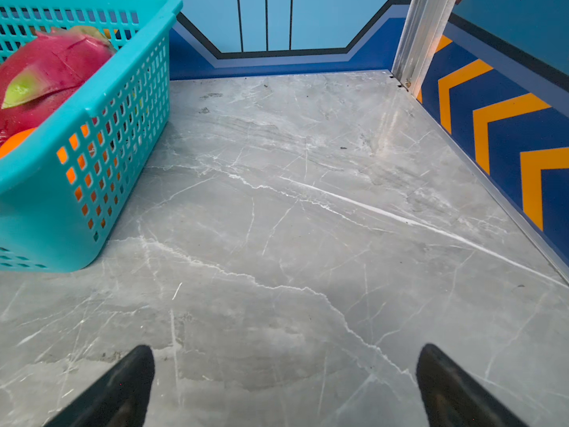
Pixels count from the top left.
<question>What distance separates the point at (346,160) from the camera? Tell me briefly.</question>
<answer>Measured from the camera, the point at (346,160) is 27.1cm away.</answer>
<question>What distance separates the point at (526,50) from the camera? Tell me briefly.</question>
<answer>Measured from the camera, the point at (526,50) is 27.5cm away.</answer>
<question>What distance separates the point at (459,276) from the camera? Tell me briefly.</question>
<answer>Measured from the camera, the point at (459,276) is 19.6cm away.</answer>
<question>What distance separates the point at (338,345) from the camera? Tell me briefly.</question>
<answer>Measured from the camera, the point at (338,345) is 16.6cm away.</answer>
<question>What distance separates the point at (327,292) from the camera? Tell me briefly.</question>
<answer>Measured from the camera, the point at (327,292) is 18.6cm away.</answer>
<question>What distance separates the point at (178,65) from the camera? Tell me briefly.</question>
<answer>Measured from the camera, the point at (178,65) is 38.9cm away.</answer>
